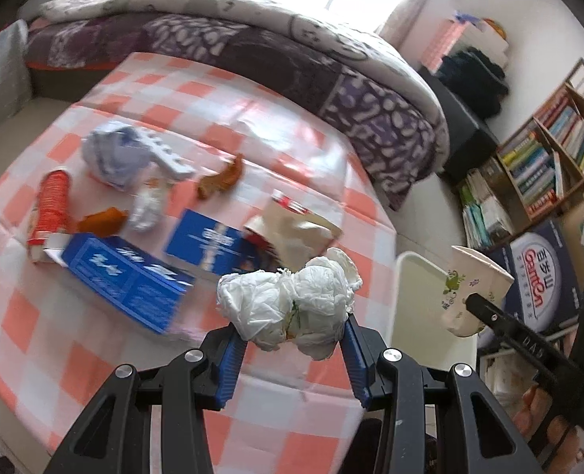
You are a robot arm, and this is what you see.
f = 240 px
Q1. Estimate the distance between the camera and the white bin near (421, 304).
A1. 16.2 in

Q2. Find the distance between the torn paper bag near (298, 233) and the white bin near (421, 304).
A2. 13.2 in

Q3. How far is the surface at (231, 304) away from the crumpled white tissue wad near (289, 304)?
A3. 0.9 in

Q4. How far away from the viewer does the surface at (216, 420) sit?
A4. 6.3 in

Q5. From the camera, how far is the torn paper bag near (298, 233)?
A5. 8.9 in

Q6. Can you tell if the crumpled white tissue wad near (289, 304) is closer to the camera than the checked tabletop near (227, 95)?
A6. yes

